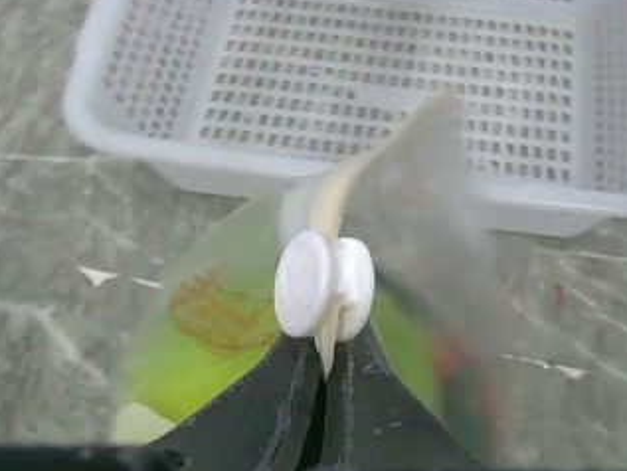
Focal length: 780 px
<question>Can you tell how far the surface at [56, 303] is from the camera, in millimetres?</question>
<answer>491 mm.</answer>
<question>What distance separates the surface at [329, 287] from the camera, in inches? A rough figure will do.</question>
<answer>5 in.</answer>
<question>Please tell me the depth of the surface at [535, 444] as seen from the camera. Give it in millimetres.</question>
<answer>433 mm.</answer>
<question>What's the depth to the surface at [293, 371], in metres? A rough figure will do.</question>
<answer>0.11 m.</answer>
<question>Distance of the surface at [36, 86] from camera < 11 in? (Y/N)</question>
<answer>N.</answer>
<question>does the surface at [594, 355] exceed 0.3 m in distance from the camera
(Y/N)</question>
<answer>Y.</answer>
